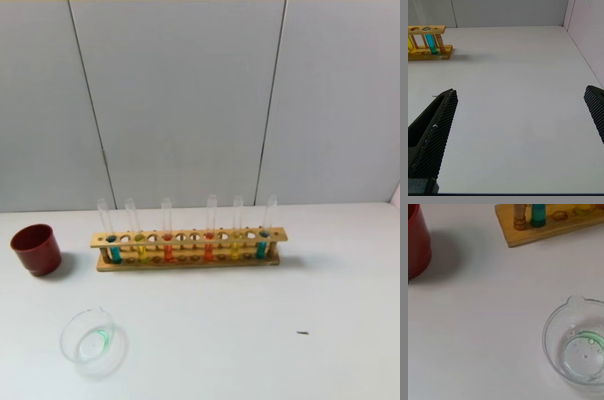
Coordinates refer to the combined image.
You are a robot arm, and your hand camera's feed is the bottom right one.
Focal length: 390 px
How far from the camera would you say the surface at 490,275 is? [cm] 45.2 centimeters
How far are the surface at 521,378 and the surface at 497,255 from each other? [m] 0.156 meters
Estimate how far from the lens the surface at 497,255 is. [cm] 46.6 centimeters
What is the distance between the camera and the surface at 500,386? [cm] 38.6 centimeters
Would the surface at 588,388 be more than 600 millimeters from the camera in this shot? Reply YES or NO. NO
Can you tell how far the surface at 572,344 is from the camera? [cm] 40.2 centimeters
